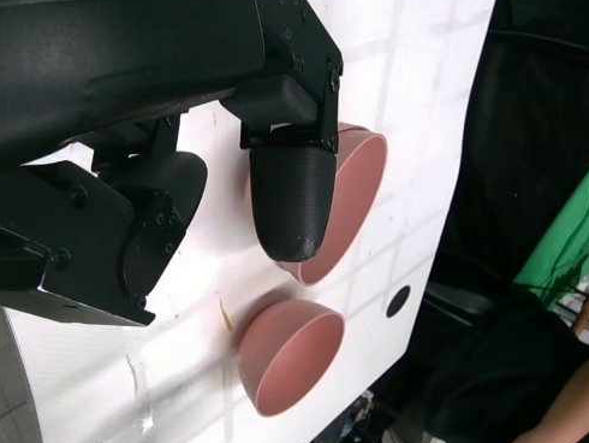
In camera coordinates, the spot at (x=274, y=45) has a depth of 11 centimetres.
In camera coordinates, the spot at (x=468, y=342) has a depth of 96 centimetres.
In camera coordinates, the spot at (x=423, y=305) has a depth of 105 centimetres.
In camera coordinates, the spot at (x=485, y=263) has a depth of 108 centimetres.
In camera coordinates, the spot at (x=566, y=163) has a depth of 87 centimetres.
